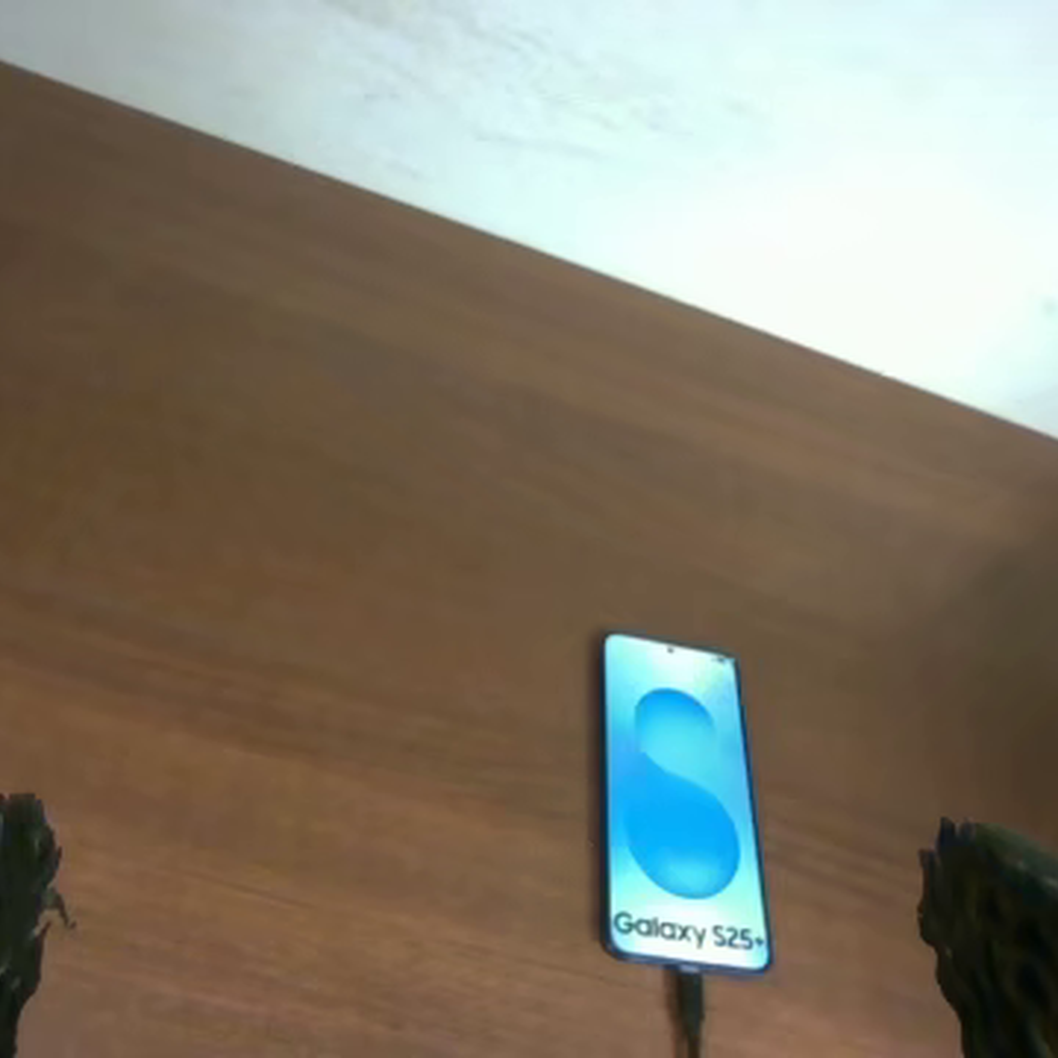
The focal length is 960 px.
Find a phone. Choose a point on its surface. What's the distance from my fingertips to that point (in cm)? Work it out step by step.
Where the fingertips would meet: pixel (497, 868), depth ≈ 9.5 cm
Phone: pixel (686, 883), depth ≈ 41.5 cm
Forward = object depth − fingertip depth = 41.5 − 9.5 = 32.0 cm
Right of the fingertips ≈ 7.9 cm
Down from the fingertips ≈ 12.0 cm
Total distance = √(forward² + right² + down²) = √(32.0² + 7.9² + 12.0²) = 35.1 cm
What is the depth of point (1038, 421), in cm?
74.2
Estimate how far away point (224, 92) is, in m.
0.63
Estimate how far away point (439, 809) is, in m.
0.41
